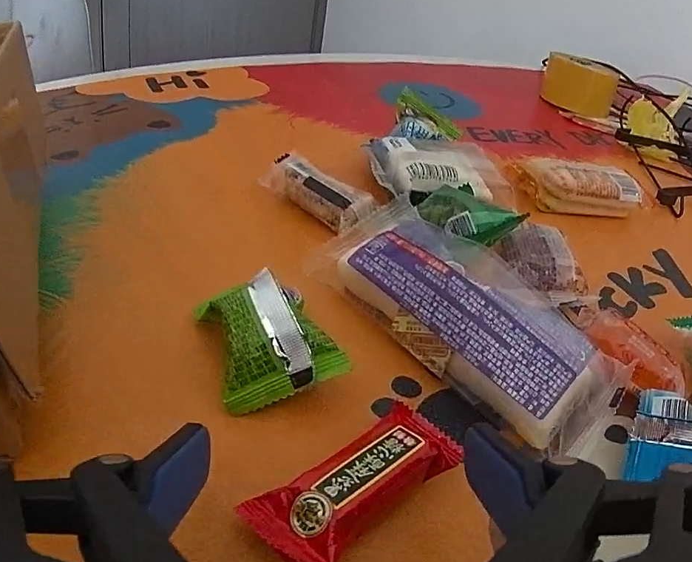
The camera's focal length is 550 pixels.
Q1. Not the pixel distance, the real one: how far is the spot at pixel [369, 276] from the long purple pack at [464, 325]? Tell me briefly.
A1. ~1.8 inches

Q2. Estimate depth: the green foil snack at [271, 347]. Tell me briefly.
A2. Approximately 7.4 inches.

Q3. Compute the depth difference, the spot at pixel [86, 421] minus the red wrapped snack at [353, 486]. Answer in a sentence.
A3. The spot at pixel [86, 421] is 0.9 inches farther back.

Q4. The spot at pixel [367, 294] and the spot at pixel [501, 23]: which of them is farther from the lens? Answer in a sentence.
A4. The spot at pixel [501, 23] is more distant.

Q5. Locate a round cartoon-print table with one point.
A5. [138, 222]

